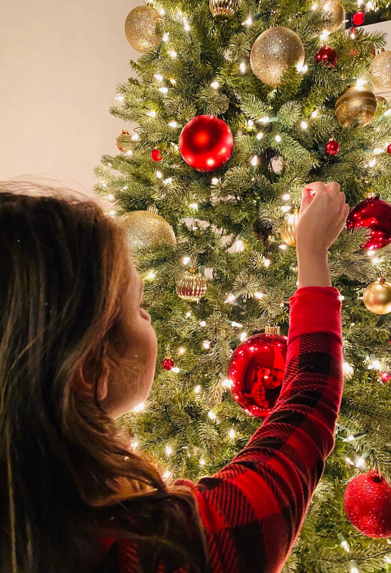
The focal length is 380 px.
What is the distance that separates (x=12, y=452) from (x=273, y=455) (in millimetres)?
234

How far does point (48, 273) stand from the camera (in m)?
0.34

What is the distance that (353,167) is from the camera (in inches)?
31.4

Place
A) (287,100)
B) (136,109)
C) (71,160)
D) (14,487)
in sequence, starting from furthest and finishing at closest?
(71,160) > (136,109) > (287,100) > (14,487)

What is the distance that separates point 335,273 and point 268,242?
244mm

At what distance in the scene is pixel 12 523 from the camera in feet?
0.97

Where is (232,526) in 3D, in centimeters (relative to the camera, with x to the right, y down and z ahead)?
(3, 20, 32)

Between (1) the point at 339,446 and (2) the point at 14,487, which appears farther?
(1) the point at 339,446

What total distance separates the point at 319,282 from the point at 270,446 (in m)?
0.22

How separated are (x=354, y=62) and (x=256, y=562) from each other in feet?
3.14

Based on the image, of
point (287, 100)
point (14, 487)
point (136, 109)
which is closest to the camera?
point (14, 487)

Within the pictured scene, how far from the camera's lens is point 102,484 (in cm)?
33

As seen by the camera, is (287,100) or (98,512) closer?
(98,512)

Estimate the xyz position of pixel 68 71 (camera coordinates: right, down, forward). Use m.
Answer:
(-0.60, -1.01, 1.78)

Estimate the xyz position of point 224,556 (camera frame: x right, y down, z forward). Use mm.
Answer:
(24, 222, 310)

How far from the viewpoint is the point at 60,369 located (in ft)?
1.07

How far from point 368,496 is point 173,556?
1.57ft

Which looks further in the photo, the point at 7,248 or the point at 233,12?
the point at 233,12

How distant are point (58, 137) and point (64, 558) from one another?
1.84 metres

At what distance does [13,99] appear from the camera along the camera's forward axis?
1.70 metres

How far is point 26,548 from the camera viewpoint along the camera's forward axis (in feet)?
0.96

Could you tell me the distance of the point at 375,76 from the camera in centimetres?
93

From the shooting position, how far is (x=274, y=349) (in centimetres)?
60
